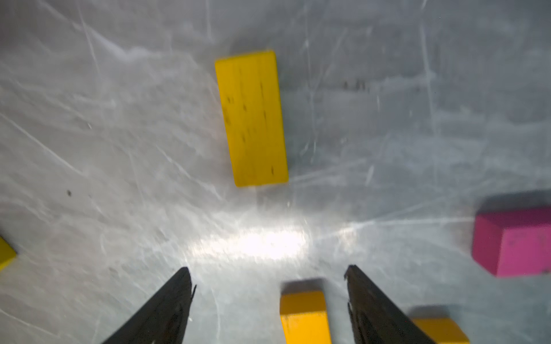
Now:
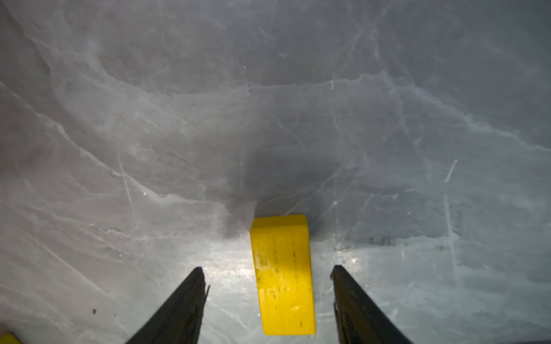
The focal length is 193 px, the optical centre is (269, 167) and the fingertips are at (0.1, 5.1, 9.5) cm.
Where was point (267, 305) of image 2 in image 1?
[237, 150]
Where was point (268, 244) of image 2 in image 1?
[233, 75]
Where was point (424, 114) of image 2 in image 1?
out of view
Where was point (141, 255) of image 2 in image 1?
[110, 123]
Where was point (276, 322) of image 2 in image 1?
[247, 170]
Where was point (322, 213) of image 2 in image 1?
[293, 56]
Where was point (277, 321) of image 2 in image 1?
[247, 169]
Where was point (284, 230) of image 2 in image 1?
[250, 58]
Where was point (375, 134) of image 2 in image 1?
out of view
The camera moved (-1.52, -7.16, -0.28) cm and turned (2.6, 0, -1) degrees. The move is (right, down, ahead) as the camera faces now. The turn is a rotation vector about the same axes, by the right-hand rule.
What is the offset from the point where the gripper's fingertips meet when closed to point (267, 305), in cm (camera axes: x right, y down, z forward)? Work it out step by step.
Match in image 1: (237, 150)
Lens distortion: small
With the camera's turn undone = (237, 150) rotated by (-2.6, 0, 1) degrees = (237, 158)
Disparity in y = 158 - 305 = -147 px
Pixels from centre = 158 - 167 = -9 px
Depth = (focal length · move down - pixels from centre · move ahead) / disparity = (193 · (-7.16) - (-9) · (-0.28)) / (-147) = (-1381.88 - 2.52) / (-147) = -1384.4 / (-147) = 9.4 cm
Right of the camera ≈ -0.1 cm
Down from the camera ≈ 6.3 cm
Offset = (right, down, depth) - fingertips = (-0.1, 6.3, 9.4) - (0.1, 5.1, 9.5) = (-0.2, 1.2, -0.1) cm
Between the fingers? maybe
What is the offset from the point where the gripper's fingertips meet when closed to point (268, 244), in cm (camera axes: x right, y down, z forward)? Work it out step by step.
Match in image 1: (233, 75)
Lens distortion: small
With the camera's turn undone = (233, 75) rotated by (-2.6, 0, 1) degrees = (235, 85)
Disparity in y = 85 - 244 = -159 px
Pixels from centre = 85 - 167 = -82 px
Depth = (focal length · move down - pixels from centre · move ahead) / disparity = (193 · (-7.16) - (-82) · (-0.28)) / (-159) = (-1381.88 - 22.96) / (-159) = -1404.84 / (-159) = 8.8 cm
Right of the camera ≈ -0.1 cm
Down from the camera ≈ 3.3 cm
Offset = (right, down, depth) - fingertips = (-0.1, 3.3, 8.8) - (0.1, 5.1, 9.5) = (-0.2, -1.8, -0.7) cm
Between the fingers? no
